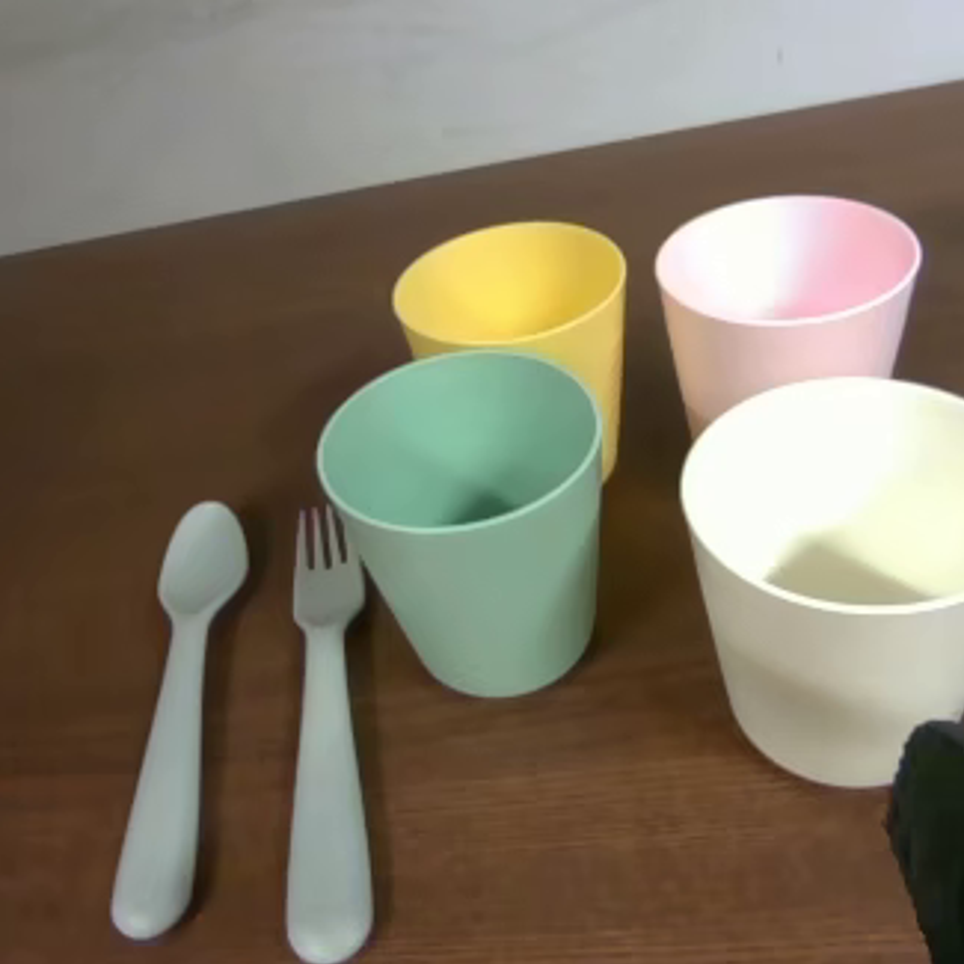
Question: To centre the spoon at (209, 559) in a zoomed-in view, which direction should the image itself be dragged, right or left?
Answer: Right.

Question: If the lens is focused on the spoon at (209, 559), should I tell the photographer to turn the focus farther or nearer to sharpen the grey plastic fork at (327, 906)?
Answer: Nearer.

